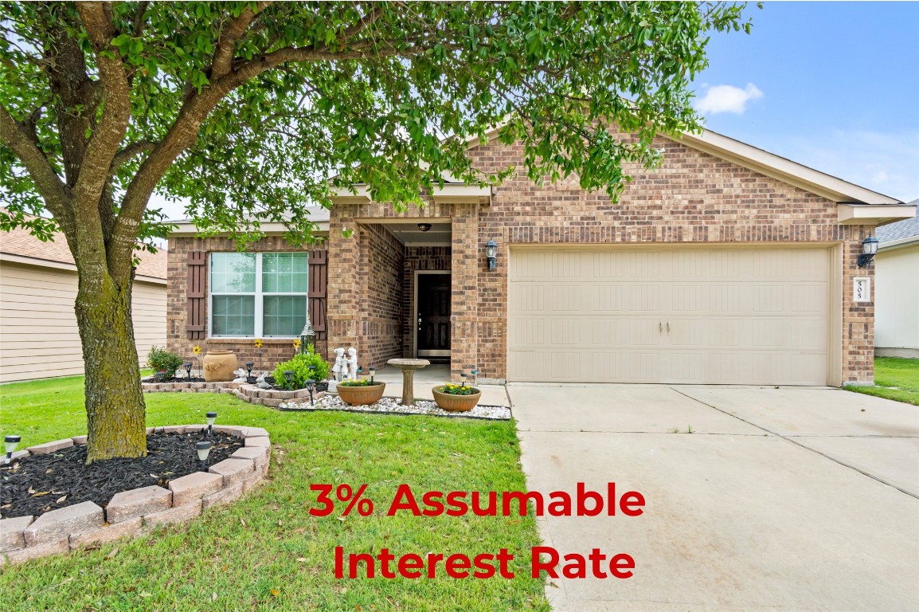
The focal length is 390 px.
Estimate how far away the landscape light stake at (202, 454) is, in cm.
249.8
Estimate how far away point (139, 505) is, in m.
2.094
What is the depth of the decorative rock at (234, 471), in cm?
251.6
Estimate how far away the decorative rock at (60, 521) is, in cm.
191.6
